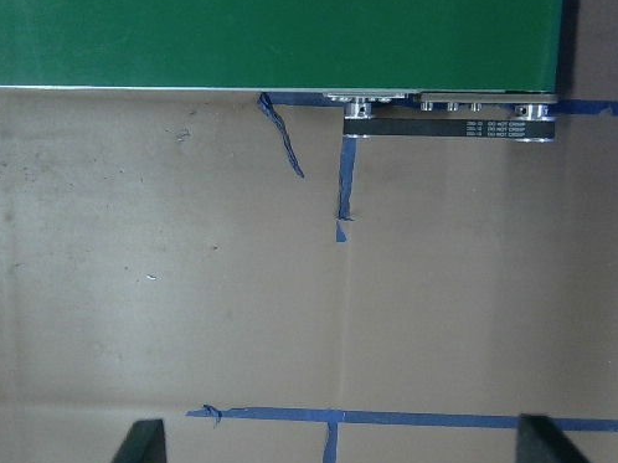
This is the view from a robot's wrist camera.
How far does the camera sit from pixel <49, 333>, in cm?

The camera is 43.7 centimeters from pixel <49, 333>.

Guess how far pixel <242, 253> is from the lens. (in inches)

It's about 16.8 inches away.

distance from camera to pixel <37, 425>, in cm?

It's about 45.2 centimeters away.

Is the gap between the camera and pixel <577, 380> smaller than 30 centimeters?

no

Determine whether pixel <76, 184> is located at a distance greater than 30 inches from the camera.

no

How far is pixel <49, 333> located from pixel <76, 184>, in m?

Around 0.118 meters, point to point.

